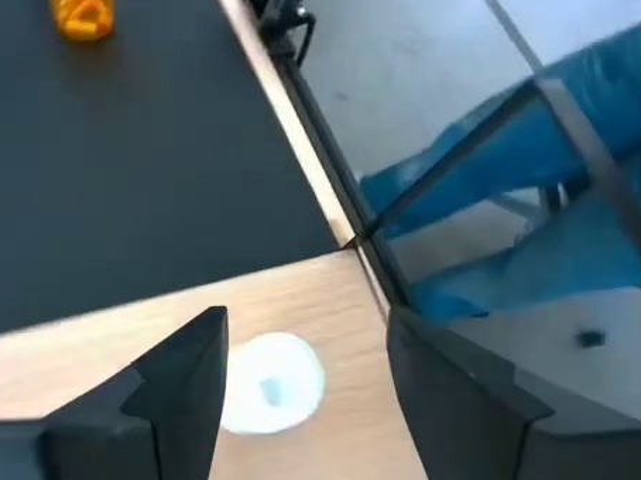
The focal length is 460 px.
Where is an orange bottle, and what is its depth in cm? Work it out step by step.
Pixel: (89, 26)
Opposite edges: (52, 14), (112, 14)
Size in the image = 112 − 52 = 60 px
True size ≈ 3.9 cm
Depth = focal length × true size ÷ size in the image = 460 × 3.9 ÷ 60 = 29.9 cm
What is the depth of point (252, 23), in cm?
36.1
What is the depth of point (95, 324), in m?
0.204
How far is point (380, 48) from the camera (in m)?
1.751
